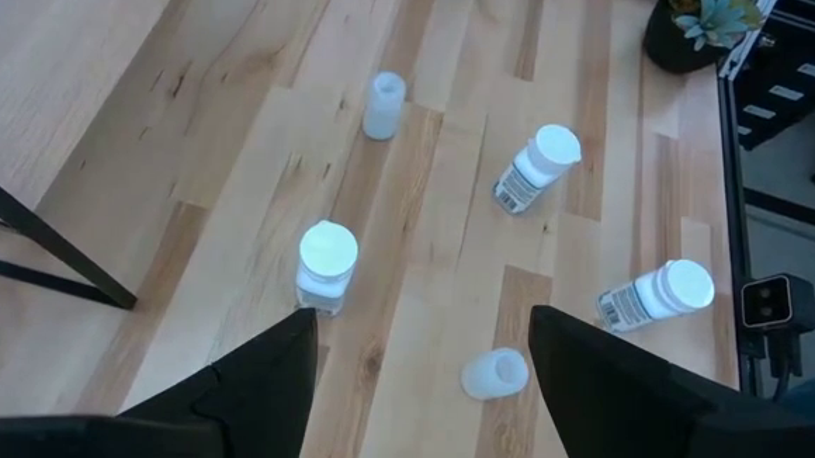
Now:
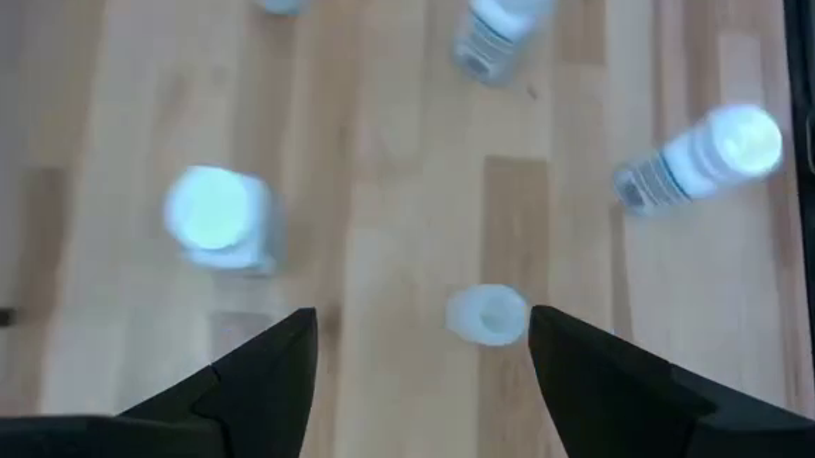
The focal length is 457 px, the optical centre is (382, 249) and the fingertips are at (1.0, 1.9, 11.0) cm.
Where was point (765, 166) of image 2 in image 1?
[703, 304]
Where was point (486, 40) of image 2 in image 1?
[519, 184]
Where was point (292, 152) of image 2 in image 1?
[369, 232]
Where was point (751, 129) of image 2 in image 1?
[694, 276]
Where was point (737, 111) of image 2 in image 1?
[685, 263]
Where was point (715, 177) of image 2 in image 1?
[670, 306]
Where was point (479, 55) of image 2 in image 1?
[512, 194]
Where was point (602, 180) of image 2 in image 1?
[590, 300]
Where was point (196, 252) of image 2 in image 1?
[304, 276]
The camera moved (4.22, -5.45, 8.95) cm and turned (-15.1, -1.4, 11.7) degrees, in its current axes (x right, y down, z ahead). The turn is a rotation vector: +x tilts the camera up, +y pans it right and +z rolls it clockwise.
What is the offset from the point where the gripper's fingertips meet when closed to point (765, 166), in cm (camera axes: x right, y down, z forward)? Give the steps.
In image 1: (703, 304)
Lens distortion: small
Corrected for the turn = (703, 304) rotated by (15.1, 1.4, -11.7) degrees = (720, 113)
Parallax in y = 113 - 166 = -53 px
Pixels from centre = 113 - 249 = -136 px
Depth = (focal length * move down - pixels from centre * move ahead) / parallax = (457 * (-5.45) - (-136) * 8.95) / (-53) = (-2490.65 - (-1217.2)) / (-53) = -1273.45 / (-53) = 24.0 cm
Right of the camera: about 20.4 cm
Down from the camera: about -4.4 cm
Offset = (right, down, depth) - fingertips = (20.4, -4.4, 24.0) - (1.0, 1.9, 11.0) = (19.4, -6.3, 13.0) cm
Between the fingers? no
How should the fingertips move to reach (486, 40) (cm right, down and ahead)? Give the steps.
In image 1: (519, 184)
Lens distortion: small
Corrected for the turn = (519, 184) rotated by (15.1, 1.4, -11.7) degrees = (513, 22)
Parallax in x = 513 - 486 = 27 px
Pixels from centre = 513 - 382 = 131 px
Depth = (focal length * move right - pixels from centre * move ahead) / parallax = (457 * 4.22 - 131 * 8.95) / 27 = (1928.54 - 1172.45) / 27 = 756.09 / 27 = 28.0 cm
Right of the camera: about 6.5 cm
Down from the camera: about -13.0 cm
Offset = (right, down, depth) - fingertips = (6.5, -13.0, 28.0) - (1.0, 1.9, 11.0) = (5.5, -14.9, 17.0) cm
Between the fingers? no
